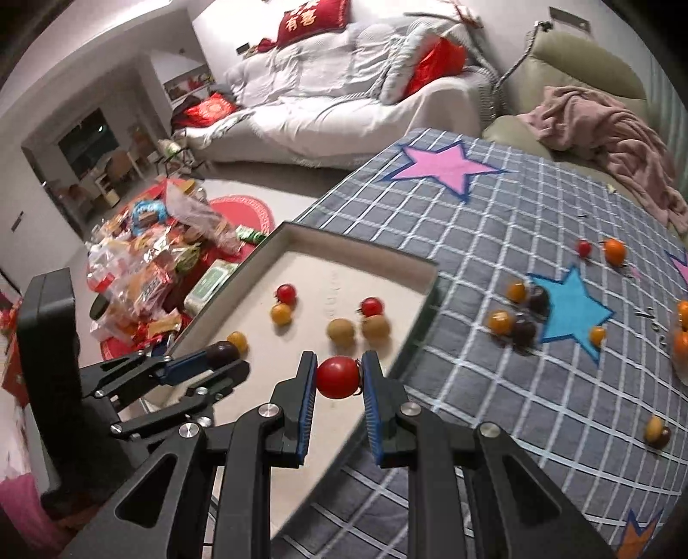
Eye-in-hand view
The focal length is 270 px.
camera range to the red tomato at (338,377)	10.6 centimeters
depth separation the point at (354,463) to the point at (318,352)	6.4 centimeters
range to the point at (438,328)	23.5 centimeters
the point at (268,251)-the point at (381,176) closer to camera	The point at (268,251)
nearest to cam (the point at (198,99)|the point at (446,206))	The point at (446,206)
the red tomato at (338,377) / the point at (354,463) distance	12.7 centimeters
